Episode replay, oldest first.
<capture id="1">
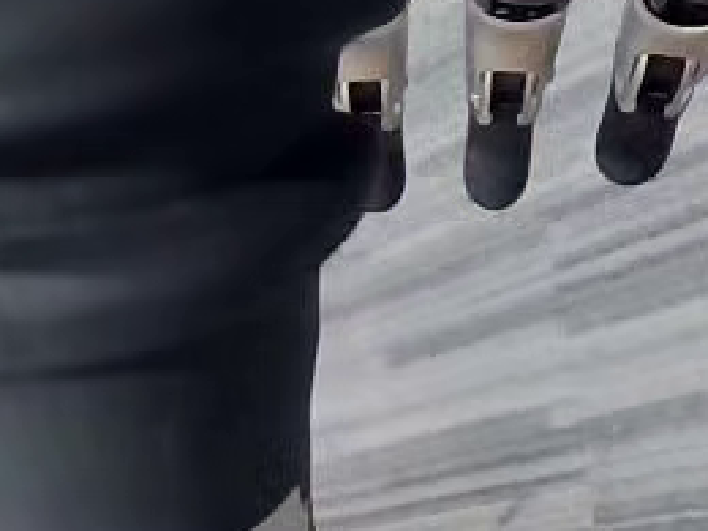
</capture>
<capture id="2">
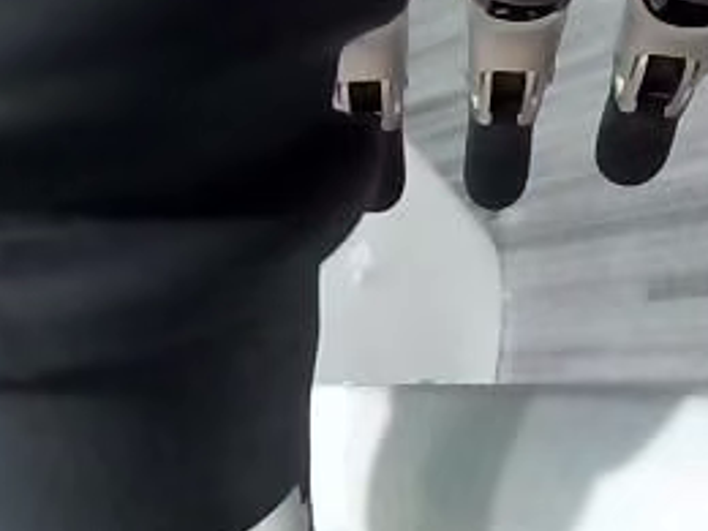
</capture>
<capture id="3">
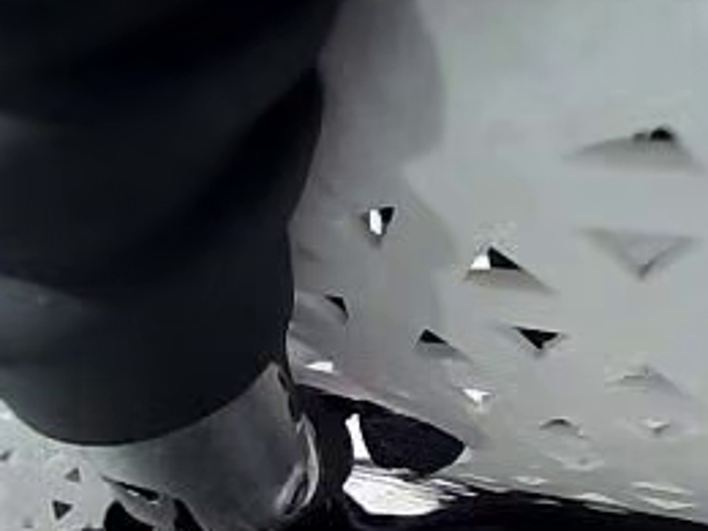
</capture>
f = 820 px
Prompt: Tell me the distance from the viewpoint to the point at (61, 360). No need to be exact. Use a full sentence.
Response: The point at (61, 360) appears at a camera distance of 3 inches.

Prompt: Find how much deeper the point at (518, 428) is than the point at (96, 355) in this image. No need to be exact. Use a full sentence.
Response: The camera's distance to the point at (518, 428) is greater than its distance to the point at (96, 355) by 2 inches.

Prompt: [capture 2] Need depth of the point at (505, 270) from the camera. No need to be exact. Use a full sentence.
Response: The point at (505, 270) sits 38 inches from the camera.

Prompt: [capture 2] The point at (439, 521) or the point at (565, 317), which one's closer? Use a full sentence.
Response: Comparing the point at (565, 317) and the point at (439, 521), the smaller distance from the camera belongs to the point at (439, 521).

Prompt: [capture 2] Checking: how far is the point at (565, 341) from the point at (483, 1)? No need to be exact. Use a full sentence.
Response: In the real scene, the point at (565, 341) and the point at (483, 1) are separated by 30 inches, point to point.

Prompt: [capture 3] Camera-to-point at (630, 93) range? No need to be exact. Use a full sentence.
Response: The point at (630, 93) appears at a camera distance of 2 inches.

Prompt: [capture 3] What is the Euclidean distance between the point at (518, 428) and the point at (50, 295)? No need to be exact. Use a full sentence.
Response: The distance of the point at (518, 428) from the point at (50, 295) is about 3 inches.

